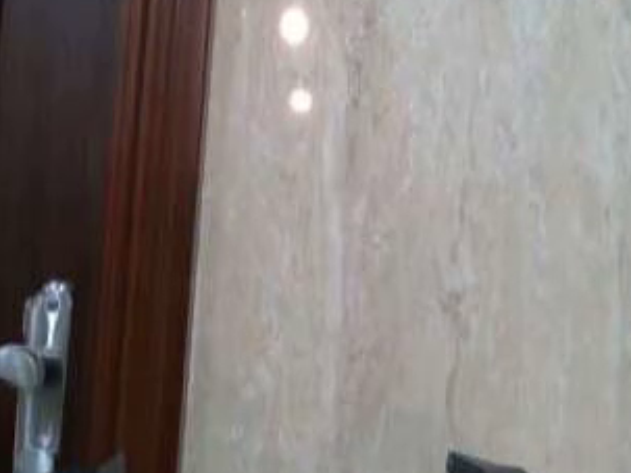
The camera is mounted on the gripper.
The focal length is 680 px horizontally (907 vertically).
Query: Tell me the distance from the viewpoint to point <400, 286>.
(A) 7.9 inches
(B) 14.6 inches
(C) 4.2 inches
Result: (B) 14.6 inches
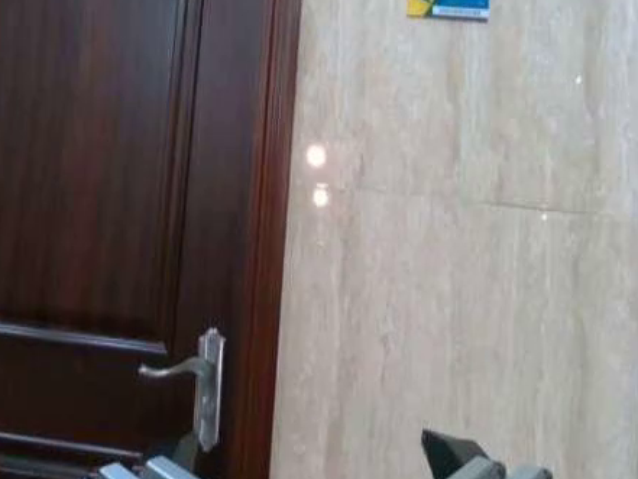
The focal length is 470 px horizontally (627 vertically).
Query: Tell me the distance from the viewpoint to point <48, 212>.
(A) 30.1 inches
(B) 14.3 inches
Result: (A) 30.1 inches
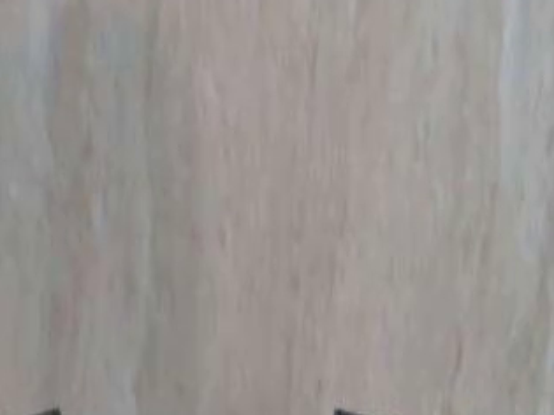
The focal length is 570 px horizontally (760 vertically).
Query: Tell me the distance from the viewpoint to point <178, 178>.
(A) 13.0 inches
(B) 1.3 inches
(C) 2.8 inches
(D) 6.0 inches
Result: (A) 13.0 inches
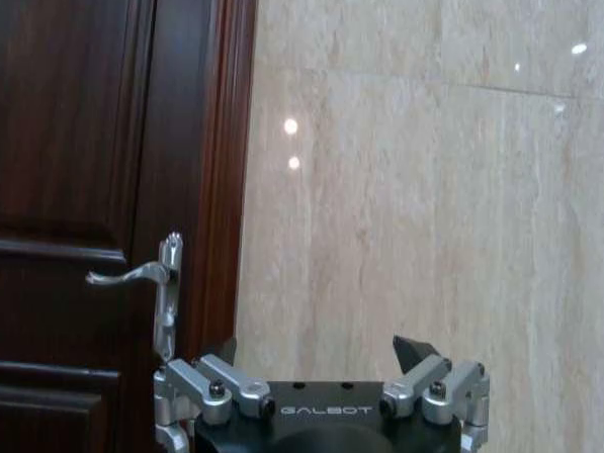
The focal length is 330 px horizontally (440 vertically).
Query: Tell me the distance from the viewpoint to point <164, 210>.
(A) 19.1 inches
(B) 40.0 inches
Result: (A) 19.1 inches
